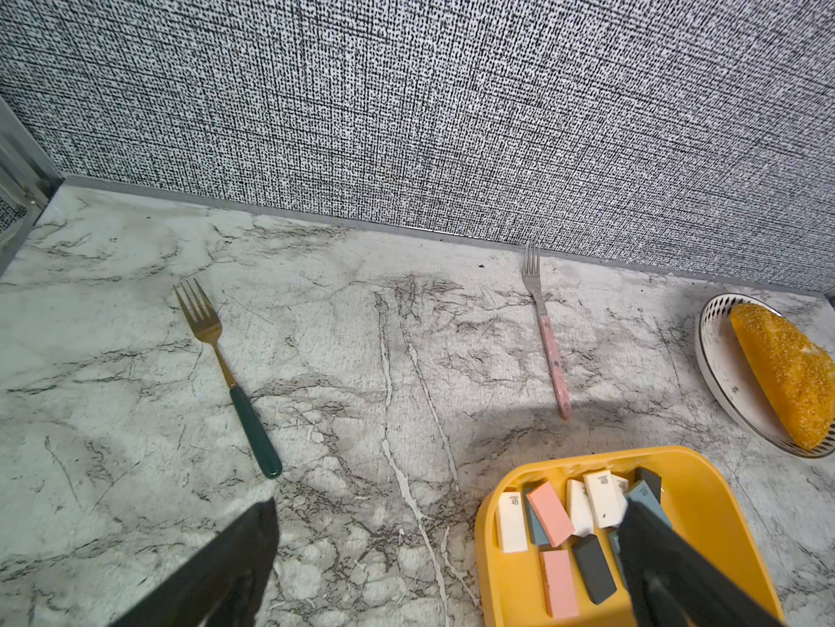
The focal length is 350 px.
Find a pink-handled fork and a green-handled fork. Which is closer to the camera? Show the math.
Pink-handled fork: pixel (532, 262), depth ≈ 46.1 cm
Green-handled fork: pixel (201, 316), depth ≈ 32.9 cm
Compare the depths: 32.9 < 46.1
Closer: green-handled fork
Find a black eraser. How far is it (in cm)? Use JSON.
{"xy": [598, 580], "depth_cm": 30.0}
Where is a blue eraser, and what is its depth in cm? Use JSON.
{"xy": [636, 490], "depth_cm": 32.5}
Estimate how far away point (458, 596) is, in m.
0.28
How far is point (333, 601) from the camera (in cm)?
26.4
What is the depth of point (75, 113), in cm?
34.0
